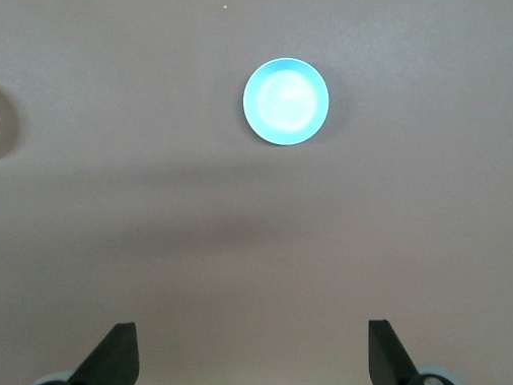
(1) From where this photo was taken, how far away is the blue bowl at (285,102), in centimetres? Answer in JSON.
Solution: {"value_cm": 58.9}
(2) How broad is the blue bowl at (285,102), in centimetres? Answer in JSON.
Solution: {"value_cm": 12.4}
